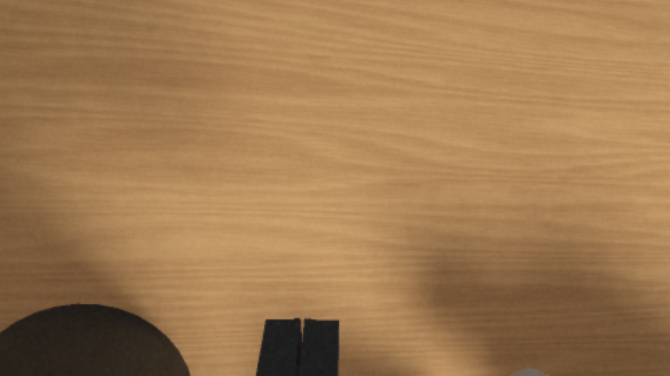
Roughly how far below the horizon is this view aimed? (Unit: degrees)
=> 79°
